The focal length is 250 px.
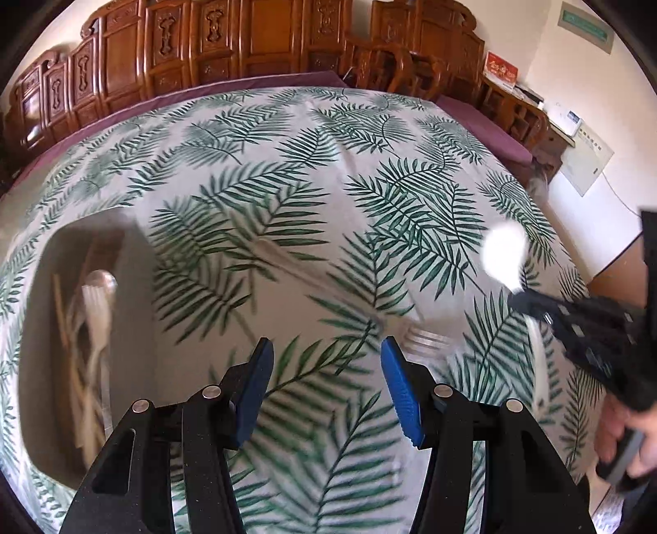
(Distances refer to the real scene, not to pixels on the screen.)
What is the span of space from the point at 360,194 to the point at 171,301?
0.665ft

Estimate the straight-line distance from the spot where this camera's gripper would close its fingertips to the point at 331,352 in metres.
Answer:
0.037

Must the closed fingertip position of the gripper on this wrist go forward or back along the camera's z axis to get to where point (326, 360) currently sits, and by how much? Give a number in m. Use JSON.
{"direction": "forward", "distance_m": 0.031}

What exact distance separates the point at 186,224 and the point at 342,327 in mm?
166

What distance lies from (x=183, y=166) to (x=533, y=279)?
1.451ft

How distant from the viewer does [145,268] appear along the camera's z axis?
0.513ft

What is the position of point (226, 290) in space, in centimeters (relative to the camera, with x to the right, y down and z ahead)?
(-7.6, 0.8, 17.8)

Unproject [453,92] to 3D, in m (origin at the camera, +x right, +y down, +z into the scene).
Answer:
(0.672, -1.008, 0.954)

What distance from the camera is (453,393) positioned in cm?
7.4

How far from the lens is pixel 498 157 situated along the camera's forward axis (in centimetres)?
71.7

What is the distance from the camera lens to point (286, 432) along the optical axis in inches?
5.28

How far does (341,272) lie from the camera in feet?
0.649

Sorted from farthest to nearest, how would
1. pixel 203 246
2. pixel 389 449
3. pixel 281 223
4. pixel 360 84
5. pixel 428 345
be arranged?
pixel 360 84 > pixel 281 223 > pixel 203 246 > pixel 428 345 > pixel 389 449

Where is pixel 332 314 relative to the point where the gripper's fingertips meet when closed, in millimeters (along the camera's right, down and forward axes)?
(3, -10, 48)

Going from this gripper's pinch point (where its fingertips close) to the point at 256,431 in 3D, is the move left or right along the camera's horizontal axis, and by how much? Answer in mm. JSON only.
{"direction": "left", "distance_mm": 44}

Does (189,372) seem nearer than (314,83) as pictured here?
Yes

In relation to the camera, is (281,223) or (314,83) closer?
(281,223)

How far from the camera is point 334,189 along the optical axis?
0.814 ft

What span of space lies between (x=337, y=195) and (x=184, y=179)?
176 mm

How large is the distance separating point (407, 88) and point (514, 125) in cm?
78.8

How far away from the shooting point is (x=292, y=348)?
0.163 m

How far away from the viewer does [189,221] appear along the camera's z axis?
20.4cm

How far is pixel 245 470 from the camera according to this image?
0.117 metres

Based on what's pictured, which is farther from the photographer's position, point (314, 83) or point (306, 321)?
point (314, 83)

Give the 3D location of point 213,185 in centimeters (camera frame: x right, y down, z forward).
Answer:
(-12.2, -10.0, 23.5)

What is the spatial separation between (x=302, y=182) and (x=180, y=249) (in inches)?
5.45

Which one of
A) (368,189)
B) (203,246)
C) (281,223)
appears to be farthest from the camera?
(368,189)
